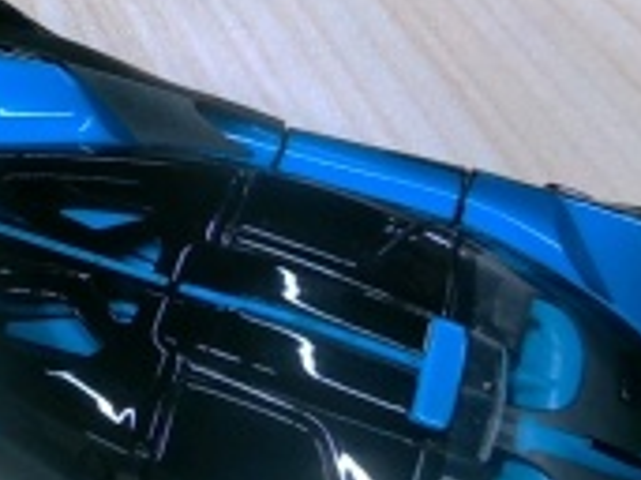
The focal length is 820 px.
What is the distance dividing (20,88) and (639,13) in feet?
0.366

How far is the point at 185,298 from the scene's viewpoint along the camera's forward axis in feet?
0.294

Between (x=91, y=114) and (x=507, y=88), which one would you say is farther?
(x=507, y=88)

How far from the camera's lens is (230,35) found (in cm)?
14.5

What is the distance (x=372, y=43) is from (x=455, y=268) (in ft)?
0.206

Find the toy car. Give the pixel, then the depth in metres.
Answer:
(245, 335), 0.088 metres

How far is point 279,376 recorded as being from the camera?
87 millimetres

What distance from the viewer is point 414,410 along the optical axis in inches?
3.44

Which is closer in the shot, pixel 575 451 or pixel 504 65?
pixel 575 451

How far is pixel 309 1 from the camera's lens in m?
0.150

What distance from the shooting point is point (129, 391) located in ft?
0.286

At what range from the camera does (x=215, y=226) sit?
0.095 m

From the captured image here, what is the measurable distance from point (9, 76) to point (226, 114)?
0.030 metres

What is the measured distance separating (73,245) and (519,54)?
9.0 centimetres

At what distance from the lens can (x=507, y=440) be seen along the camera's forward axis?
0.095m

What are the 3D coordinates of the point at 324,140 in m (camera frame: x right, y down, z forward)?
(0.000, -0.014, 0.111)

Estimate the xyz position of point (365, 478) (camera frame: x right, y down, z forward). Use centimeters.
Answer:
(0.4, 2.4, 8.6)
